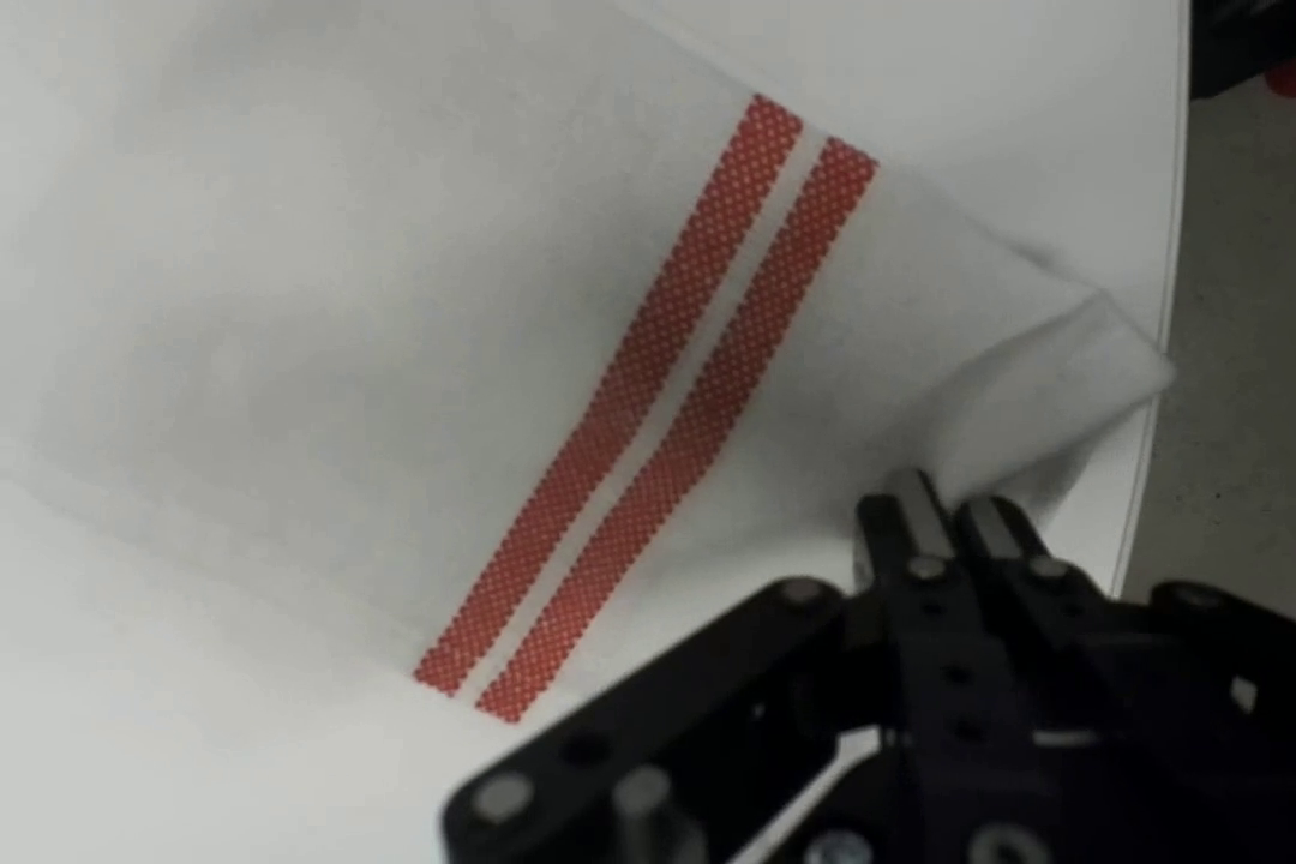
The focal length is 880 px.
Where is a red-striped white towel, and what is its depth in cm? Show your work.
Pixel: (461, 280)
Endpoints: (390, 659), (718, 76)
Size in pixels = √((718 − 390)² + (659 − 76)²) = 669 px
True size ≈ 14.2 cm
Distance from the camera = focal length × true size ÷ size in pixels = 880 × 14.2 ÷ 669 = 18.7 cm
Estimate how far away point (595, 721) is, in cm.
9.6
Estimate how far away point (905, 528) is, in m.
0.151
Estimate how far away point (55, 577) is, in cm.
20.1
